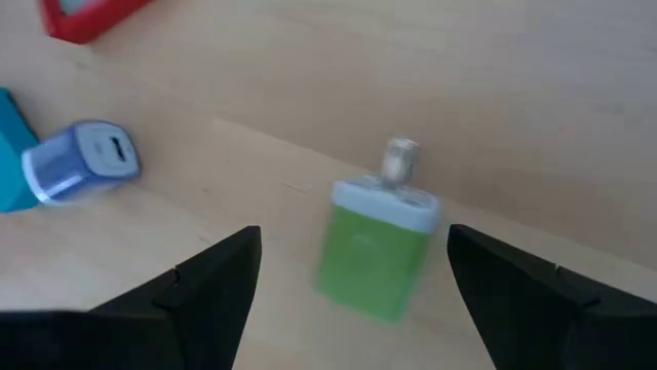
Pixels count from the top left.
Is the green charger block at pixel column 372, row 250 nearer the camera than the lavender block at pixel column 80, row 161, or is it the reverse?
green charger block

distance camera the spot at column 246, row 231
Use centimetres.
10.0

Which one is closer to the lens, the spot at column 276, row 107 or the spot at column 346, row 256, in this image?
spot at column 346, row 256

